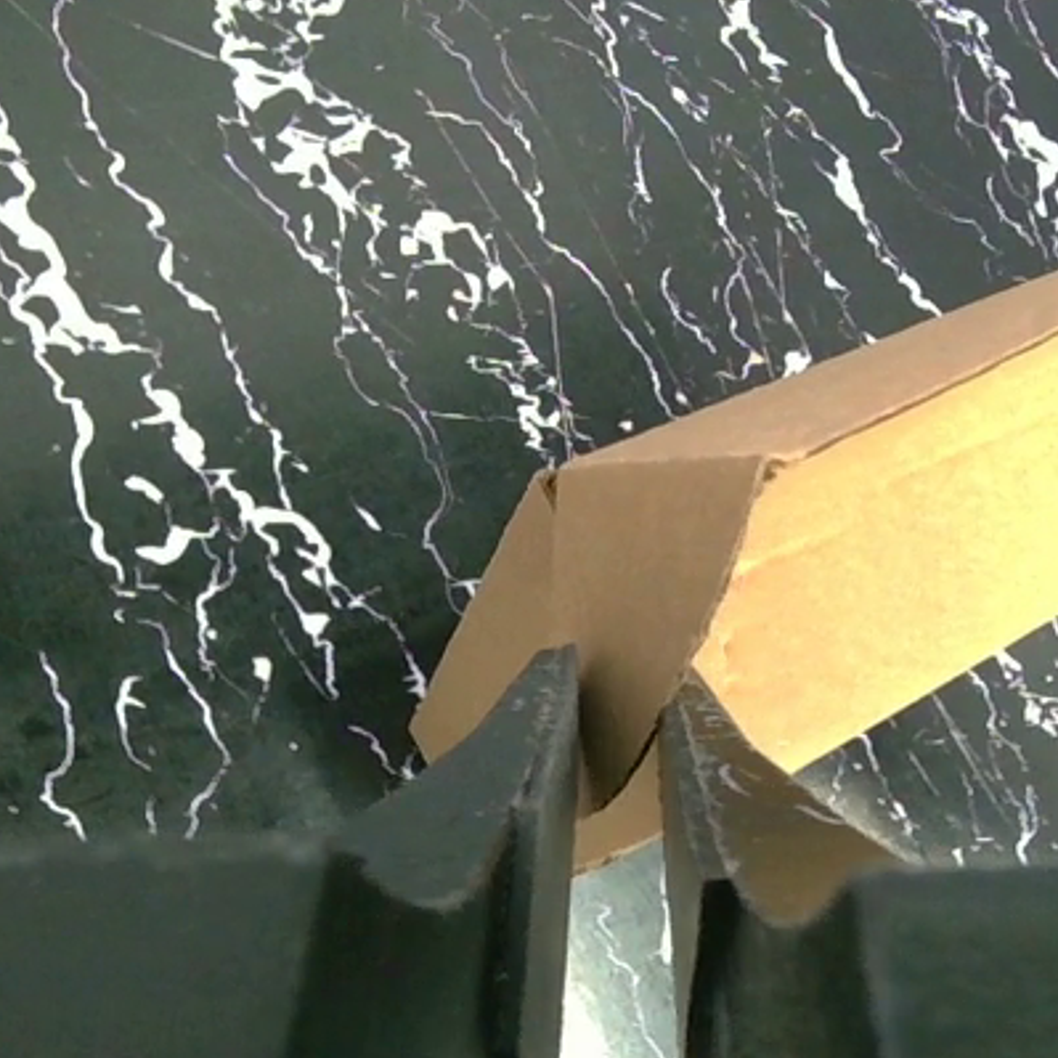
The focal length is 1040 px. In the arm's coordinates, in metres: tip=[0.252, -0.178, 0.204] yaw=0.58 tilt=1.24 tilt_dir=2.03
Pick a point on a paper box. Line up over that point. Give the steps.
Paper box: pixel (849, 531)
Spot straight below the gripper: (624, 676)
Gap right in the picture ≈ 0.042 m
Gap up in the picture ≈ 0.030 m
Picture right, in the arm's axes = (cos(yaw), sin(yaw)) = (cos(0.58), sin(0.58)) = (0.836, 0.548)
Picture up, in the arm's axes = (-sin(yaw), cos(yaw)) = (-0.548, 0.836)
Move = gap right × picture right + gap up × picture up = 0.042 × (0.836, 0.548) + 0.030 × (-0.548, 0.836) = (0.019, 0.048) m
Target = tip + move = (0.252, -0.178) + (0.019, 0.048) = (0.271, -0.130) m
Length of the move = √(0.019² + 0.048²) = 0.052 m
Lined up before moving (within 0.02 m)? 0.052 ≥ 0.02, so no
